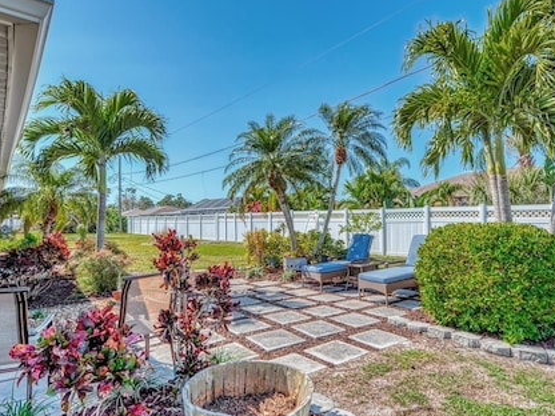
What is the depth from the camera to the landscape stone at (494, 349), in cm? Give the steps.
Edge pixels: (480, 344), (512, 351)
True span parallel to the image plane ≈ 38.2 cm
Span in pixels = √((512 - 480)² + (351 - 344)²) = 33 px
Focal length ≈ 360 px
Distance from the camera = focal length × true span / span in pixels = 360 × 38.2 / 33 = 416.7 cm
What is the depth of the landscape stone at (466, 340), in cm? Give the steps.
Edge pixels: (451, 337), (480, 342)
True span parallel to the image plane ≈ 37.4 cm
Span in pixels = √((480 - 451)² + (342 - 337)²) = 29 px
Distance from the camera = focal length × true span / span in pixels = 360 × 37.4 / 29 = 464.3 cm
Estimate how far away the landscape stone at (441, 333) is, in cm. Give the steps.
Edge pixels: (427, 330), (451, 334)
True span parallel to the image plane ≈ 33.2 cm
Span in pixels = √((451 - 427)² + (334 - 330)²) = 24 px
Distance from the camera = focal length × true span / span in pixels = 360 × 33.2 / 24 = 498.0 cm
